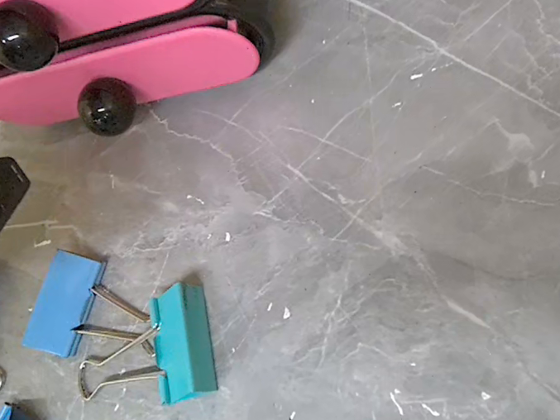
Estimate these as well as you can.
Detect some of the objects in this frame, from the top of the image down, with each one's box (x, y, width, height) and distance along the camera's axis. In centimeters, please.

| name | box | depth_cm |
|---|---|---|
| blue binder clip | [22, 251, 128, 107] | 30.9 |
| blue binder clip | [79, 283, 139, 121] | 26.7 |

